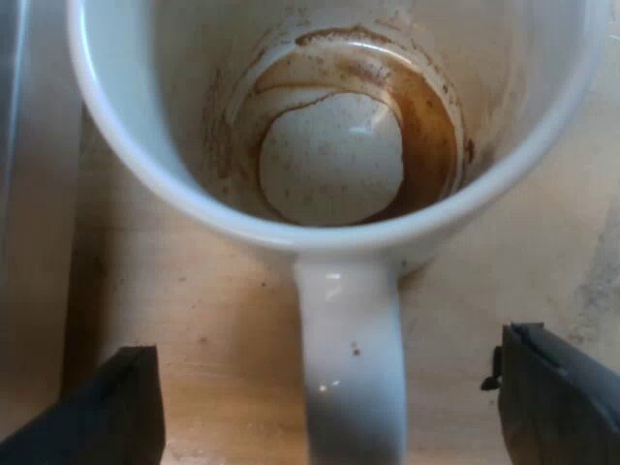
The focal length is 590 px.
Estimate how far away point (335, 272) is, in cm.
9.5
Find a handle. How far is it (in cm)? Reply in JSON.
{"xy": [356, 406], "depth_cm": 9.5}
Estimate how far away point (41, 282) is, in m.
0.147
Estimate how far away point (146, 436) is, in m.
0.099
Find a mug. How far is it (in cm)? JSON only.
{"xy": [169, 70], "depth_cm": 11.8}
